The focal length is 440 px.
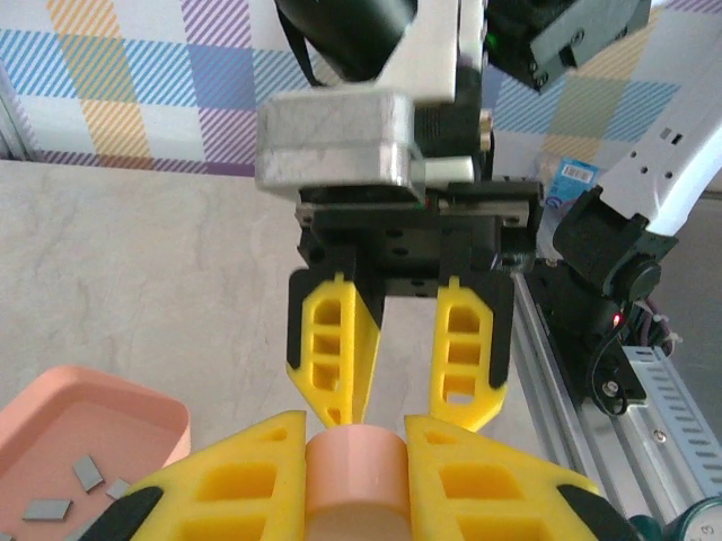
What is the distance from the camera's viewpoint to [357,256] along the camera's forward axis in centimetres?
16.9

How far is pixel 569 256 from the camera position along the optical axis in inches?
16.15

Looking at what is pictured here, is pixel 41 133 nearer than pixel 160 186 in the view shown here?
No

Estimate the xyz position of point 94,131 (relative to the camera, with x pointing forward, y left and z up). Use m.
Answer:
(0.687, 0.408, 0.221)

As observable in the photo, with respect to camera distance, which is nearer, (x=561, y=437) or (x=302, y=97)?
(x=302, y=97)

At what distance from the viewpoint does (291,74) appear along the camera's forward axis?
24.67 inches

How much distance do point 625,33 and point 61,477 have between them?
444 mm

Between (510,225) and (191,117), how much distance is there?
0.627 m

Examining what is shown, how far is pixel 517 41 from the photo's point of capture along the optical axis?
0.191 meters

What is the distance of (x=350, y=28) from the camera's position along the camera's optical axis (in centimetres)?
17.2

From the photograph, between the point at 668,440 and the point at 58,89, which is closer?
the point at 668,440

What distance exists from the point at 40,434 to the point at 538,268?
0.522 m

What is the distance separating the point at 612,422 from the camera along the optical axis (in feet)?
1.299

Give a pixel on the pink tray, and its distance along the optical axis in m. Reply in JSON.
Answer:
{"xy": [102, 397], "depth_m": 0.363}

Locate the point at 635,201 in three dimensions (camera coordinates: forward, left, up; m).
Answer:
(0.358, -0.229, 0.058)

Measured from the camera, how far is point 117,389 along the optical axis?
34.8 cm

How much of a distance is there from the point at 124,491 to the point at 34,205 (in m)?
0.648

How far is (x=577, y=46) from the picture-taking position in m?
0.192

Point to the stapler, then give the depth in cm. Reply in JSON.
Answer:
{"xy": [355, 468], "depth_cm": 7.8}
